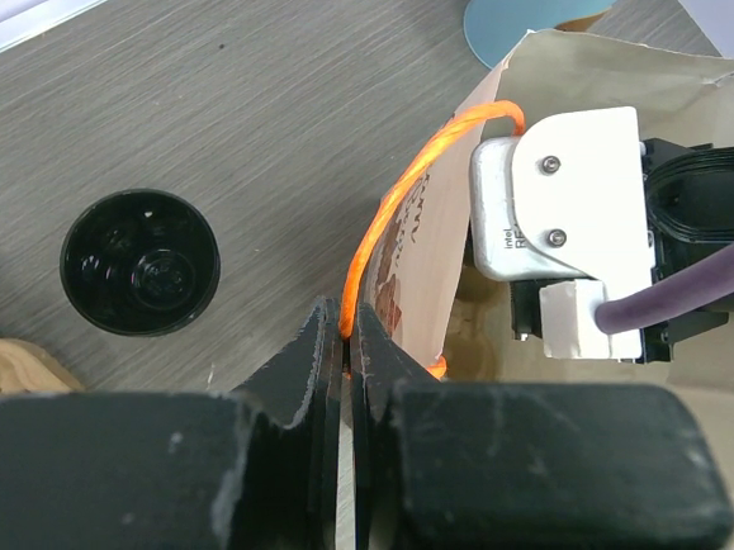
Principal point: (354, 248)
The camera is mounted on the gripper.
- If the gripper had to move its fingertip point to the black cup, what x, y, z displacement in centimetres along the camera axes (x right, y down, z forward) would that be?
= (-15.8, -0.6, 22.7)
